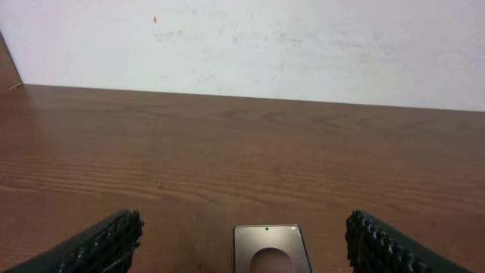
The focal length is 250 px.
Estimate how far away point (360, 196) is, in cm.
34.4
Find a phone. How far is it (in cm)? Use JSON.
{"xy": [270, 250], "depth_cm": 25.4}
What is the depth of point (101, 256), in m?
0.08
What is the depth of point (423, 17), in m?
0.52
